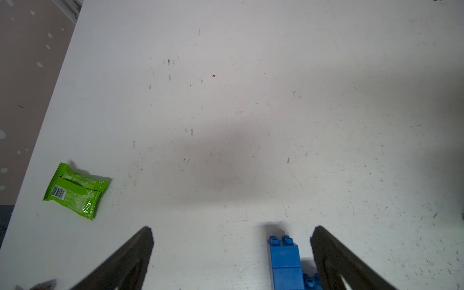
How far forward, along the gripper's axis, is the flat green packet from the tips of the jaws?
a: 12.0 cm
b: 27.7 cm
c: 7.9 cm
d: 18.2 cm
a
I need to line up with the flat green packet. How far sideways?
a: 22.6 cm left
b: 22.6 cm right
a
